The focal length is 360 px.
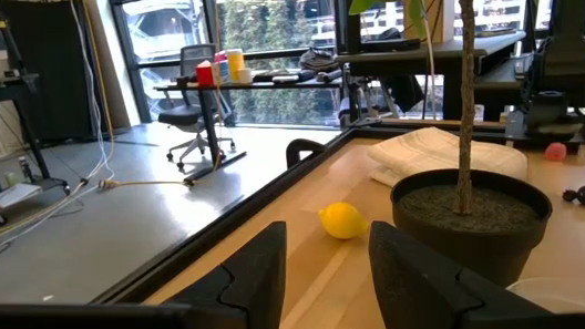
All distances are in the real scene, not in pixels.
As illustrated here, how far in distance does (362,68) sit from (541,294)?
1023 millimetres

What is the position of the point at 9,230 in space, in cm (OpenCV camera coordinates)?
(-191.5, 45.0, 241.7)

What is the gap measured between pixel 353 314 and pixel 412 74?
0.971m

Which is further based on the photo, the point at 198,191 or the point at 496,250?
the point at 198,191

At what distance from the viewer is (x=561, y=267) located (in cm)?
34.0

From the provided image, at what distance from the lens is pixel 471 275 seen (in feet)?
0.225

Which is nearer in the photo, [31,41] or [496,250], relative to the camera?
[496,250]

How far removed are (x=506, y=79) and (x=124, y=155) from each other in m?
3.644

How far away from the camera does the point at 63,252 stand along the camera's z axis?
2.067 metres

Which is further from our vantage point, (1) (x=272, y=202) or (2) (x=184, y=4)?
(2) (x=184, y=4)

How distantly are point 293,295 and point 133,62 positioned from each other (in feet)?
15.347

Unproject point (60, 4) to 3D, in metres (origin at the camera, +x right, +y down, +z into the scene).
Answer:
(-2.479, -1.703, 3.888)

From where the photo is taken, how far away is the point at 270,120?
385.9 centimetres

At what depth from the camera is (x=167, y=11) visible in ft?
13.080

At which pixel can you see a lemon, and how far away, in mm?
(341, 222), 417 mm

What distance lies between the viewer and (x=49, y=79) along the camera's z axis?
3.917 metres

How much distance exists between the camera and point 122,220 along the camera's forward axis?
2371mm

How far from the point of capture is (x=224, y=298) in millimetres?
60
